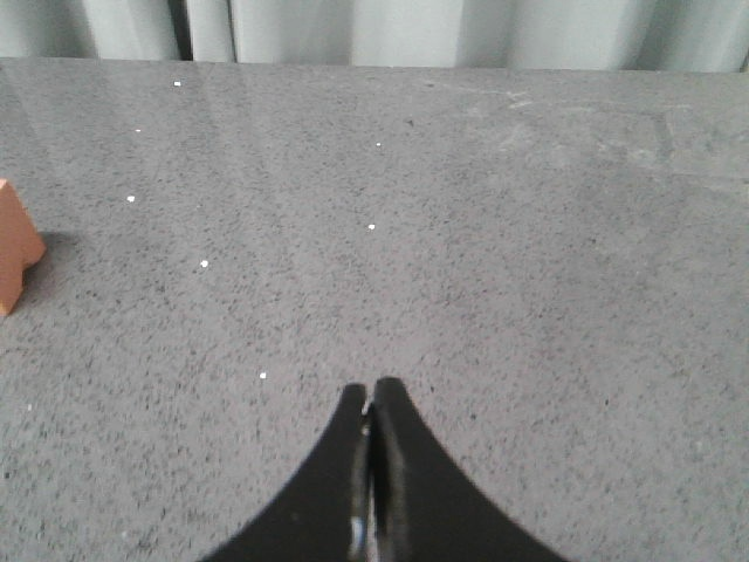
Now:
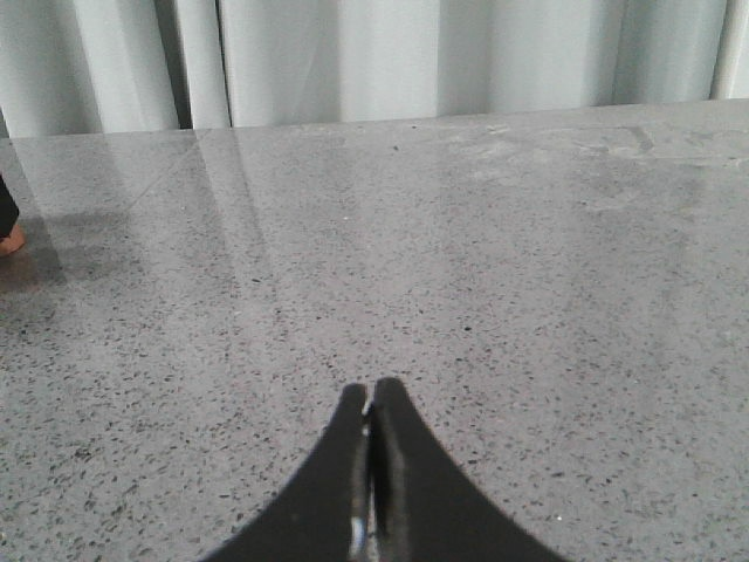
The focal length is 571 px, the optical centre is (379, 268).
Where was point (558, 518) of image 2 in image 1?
out of view
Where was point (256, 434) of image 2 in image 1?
hidden
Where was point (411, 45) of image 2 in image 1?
out of view
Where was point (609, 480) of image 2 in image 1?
out of view
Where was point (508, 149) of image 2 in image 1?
[526, 137]
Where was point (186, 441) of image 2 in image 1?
hidden
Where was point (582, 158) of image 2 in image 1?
[599, 164]
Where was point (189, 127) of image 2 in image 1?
[189, 58]
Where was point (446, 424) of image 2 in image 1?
hidden
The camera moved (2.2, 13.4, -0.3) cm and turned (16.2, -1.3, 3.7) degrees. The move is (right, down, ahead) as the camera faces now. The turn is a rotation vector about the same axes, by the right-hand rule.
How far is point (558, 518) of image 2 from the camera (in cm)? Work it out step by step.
Match in image 1: out of view, so can't triangulate
Estimated depth ~ 18.6 cm
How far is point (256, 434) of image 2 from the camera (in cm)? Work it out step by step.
Match in image 1: hidden, so can't triangulate
Estimated depth ~ 22.8 cm
